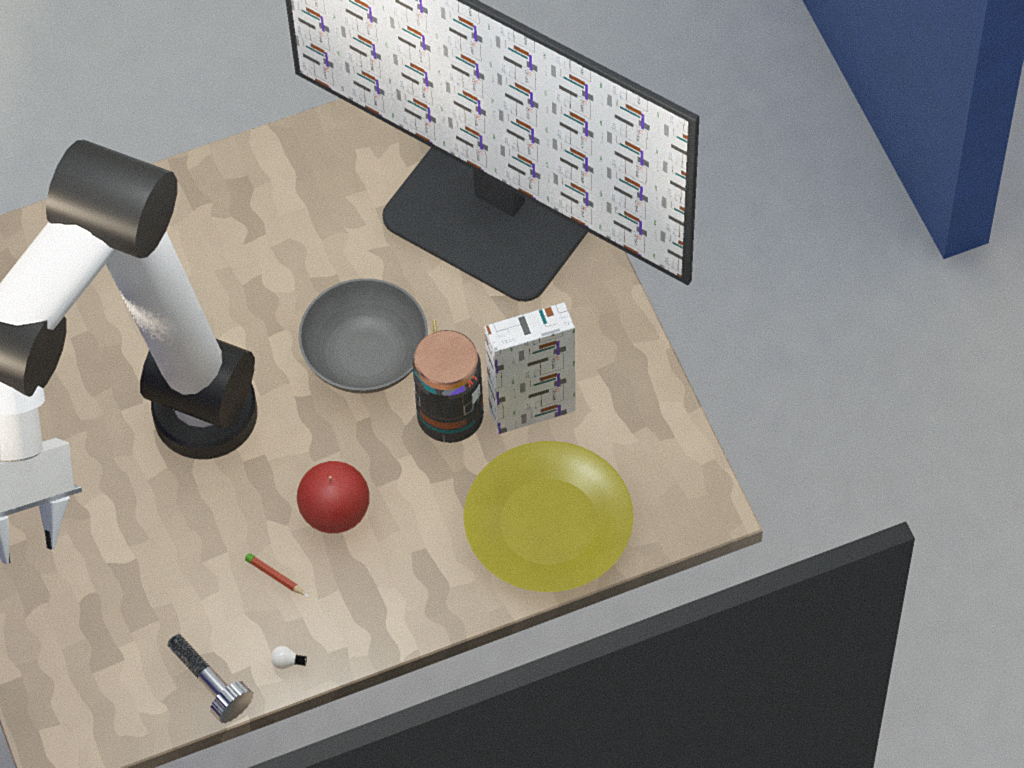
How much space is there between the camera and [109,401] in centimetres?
391.2

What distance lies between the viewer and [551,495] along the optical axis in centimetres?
383.6

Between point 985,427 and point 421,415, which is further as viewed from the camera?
point 985,427

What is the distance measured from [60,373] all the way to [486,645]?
994 mm

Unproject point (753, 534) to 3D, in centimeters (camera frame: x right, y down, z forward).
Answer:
(27.0, 16.8, 381.3)

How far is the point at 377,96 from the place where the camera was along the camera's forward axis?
3.949 m

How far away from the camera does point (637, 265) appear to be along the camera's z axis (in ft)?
16.436

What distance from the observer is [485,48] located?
3.716 metres

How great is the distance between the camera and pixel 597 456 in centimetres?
384.2

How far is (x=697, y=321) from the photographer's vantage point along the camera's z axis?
16.276 ft

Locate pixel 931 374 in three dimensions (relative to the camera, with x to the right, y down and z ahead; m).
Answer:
(0.603, -0.014, 4.909)

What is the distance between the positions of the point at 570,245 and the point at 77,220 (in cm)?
81.9

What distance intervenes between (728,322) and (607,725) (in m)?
1.680

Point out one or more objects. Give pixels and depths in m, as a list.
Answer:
- bolt [222, 692]: 3.678 m
- pencil [274, 574]: 3.788 m

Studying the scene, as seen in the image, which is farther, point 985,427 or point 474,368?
point 985,427

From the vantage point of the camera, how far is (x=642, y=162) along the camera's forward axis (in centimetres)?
371.2

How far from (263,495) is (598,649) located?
747 mm

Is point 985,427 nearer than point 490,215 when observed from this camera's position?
No
